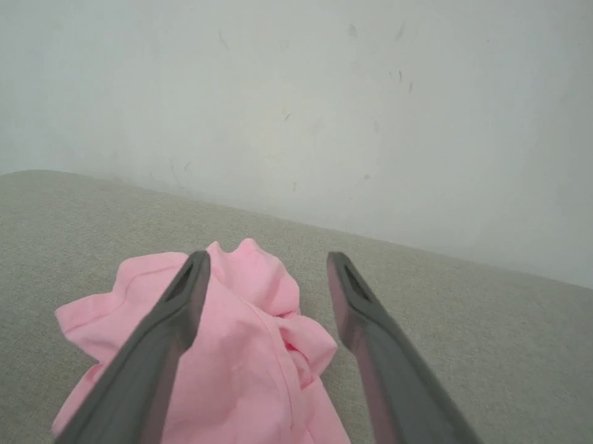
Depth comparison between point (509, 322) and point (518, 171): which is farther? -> point (518, 171)
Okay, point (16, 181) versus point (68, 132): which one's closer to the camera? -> point (16, 181)
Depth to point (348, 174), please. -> 55.1 centimetres
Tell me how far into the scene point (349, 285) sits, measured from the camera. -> 9.1 centimetres
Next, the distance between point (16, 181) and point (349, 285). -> 63.2 centimetres
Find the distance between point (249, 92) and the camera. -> 50.6 centimetres
